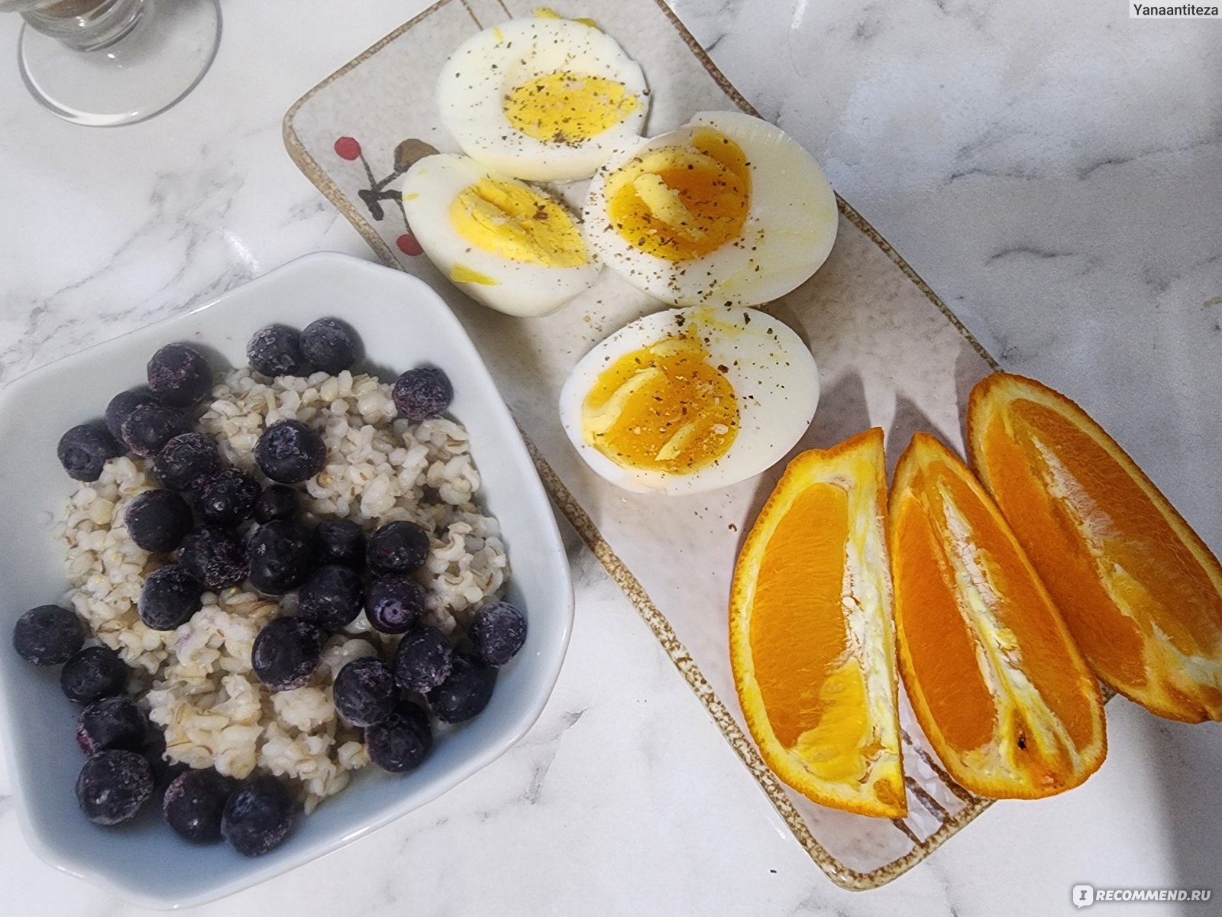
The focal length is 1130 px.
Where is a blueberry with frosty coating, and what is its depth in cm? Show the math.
Position in the image: (258, 816)
Edge pixels: (234, 847), (282, 784)
Apparent span = √((282 − 234)² + (847 − 784)²) = 79 px
True span ≈ 1.4 cm
Depth = focal length × true span ÷ apparent span = 1130 × 1.4 ÷ 79 = 20.0 cm
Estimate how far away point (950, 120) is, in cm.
29.0
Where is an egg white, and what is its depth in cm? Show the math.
Position in the image: (748, 372)
Edge pixels: (560, 419), (816, 377)
Apparent span = √((816 − 560)² + (419 − 377)²) = 259 px
True span ≈ 5.8 cm
Depth = focal length × true span ÷ apparent span = 1130 × 5.8 ÷ 259 = 25.3 cm
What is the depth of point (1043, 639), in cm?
23.3
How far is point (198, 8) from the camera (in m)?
0.301
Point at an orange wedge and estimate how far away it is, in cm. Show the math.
Position in the image: (822, 630)
Edge pixels: (814, 450), (829, 802)
Apparent span = √((829 − 814)² + (802 − 450)²) = 352 px
True span ≈ 7.3 cm
Depth = focal length × true span ÷ apparent span = 1130 × 7.3 ÷ 352 = 23.4 cm
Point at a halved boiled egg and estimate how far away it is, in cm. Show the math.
Position in the image: (690, 399)
Edge pixels: (562, 423), (816, 374)
Apparent span = √((816 − 562)² + (423 − 374)²) = 259 px
True span ≈ 5.7 cm
Depth = focal length × true span ÷ apparent span = 1130 × 5.7 ÷ 259 = 24.9 cm
